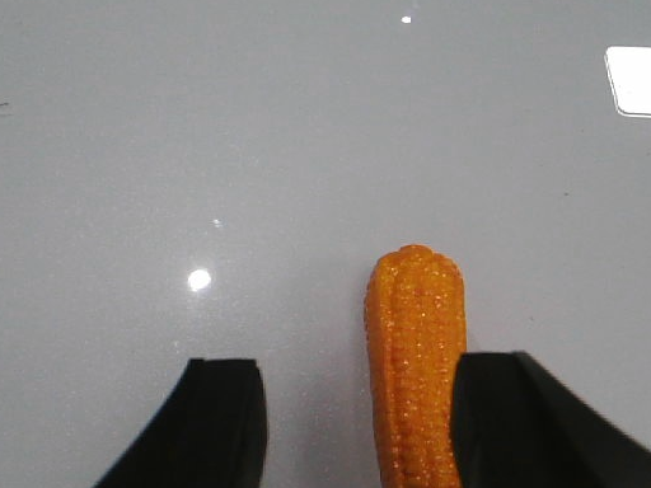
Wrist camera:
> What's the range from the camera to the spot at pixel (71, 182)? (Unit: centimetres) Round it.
~37 centimetres.
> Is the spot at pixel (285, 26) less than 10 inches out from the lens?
No.
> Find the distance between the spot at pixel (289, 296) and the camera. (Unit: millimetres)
~323 millimetres.
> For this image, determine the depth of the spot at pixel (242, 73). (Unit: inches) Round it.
~16 inches.
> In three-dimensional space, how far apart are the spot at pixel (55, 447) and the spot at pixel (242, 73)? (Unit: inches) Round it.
~10 inches.
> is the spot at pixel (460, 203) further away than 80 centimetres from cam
No.
